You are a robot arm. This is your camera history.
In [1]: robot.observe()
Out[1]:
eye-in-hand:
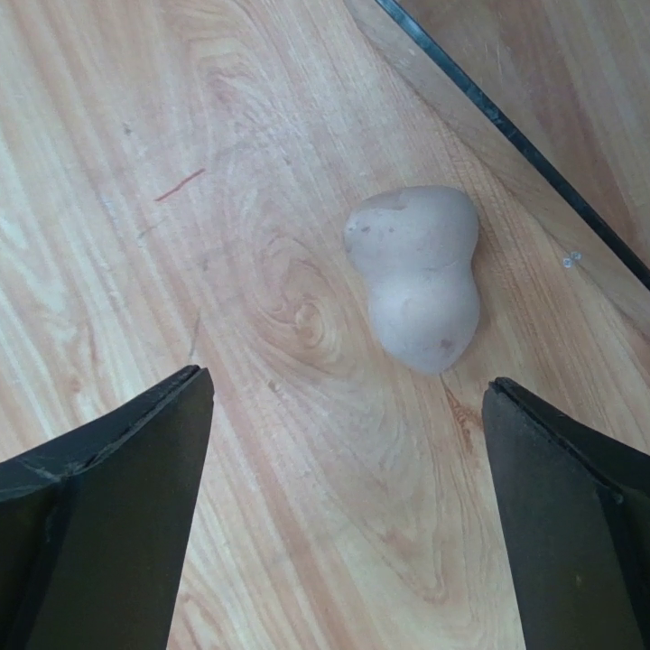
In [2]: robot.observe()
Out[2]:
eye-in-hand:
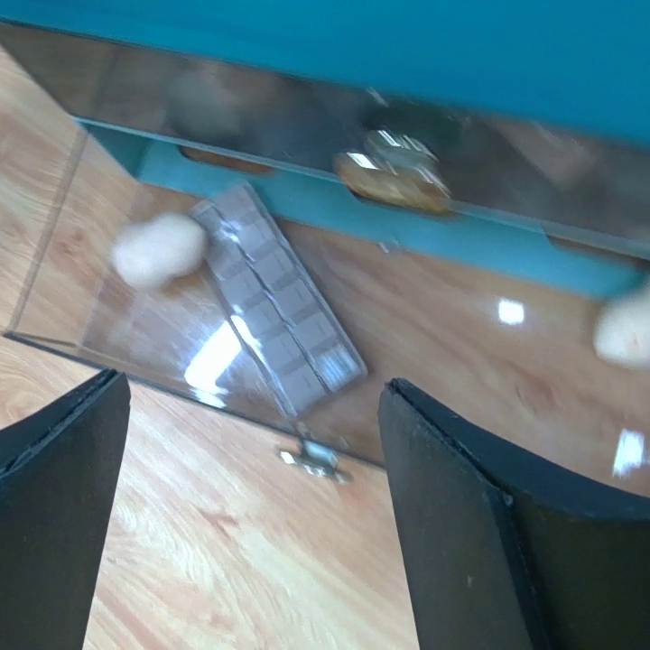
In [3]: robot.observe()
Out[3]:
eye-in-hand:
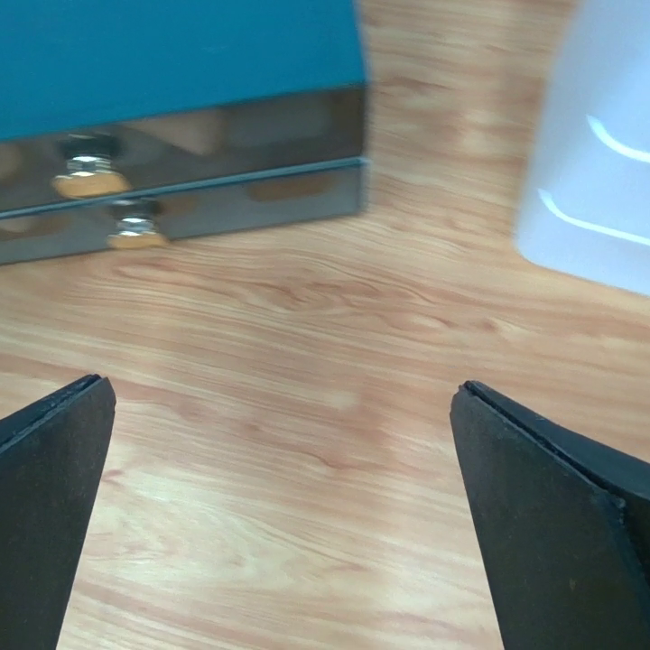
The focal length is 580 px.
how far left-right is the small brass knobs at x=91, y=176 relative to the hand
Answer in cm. 11.0 cm to the left
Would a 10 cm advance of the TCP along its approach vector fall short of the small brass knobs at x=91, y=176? yes
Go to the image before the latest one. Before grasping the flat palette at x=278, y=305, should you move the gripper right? yes
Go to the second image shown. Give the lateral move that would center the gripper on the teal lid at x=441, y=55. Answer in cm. 5.9 cm to the right
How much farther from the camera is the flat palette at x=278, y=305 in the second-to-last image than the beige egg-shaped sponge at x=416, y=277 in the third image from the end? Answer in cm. 14.2 cm
